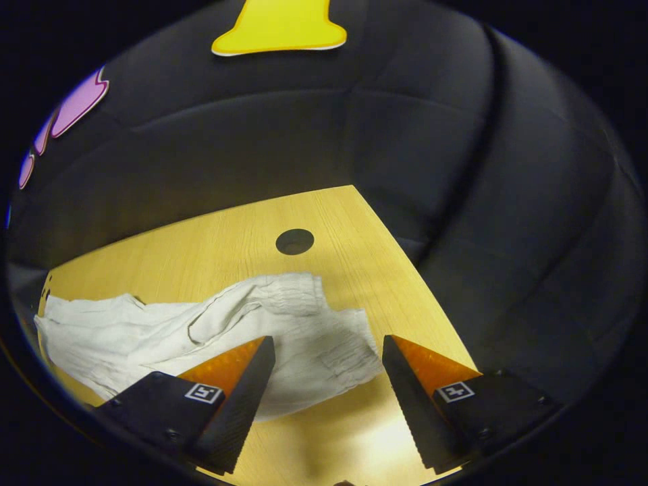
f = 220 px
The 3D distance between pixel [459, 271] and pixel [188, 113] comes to 23.8 inches.
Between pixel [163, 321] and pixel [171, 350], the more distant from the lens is pixel [163, 321].
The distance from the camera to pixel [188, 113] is 7.4 inches.
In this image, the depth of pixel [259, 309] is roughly 8.1 inches.
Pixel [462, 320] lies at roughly 17.4 inches from the camera.
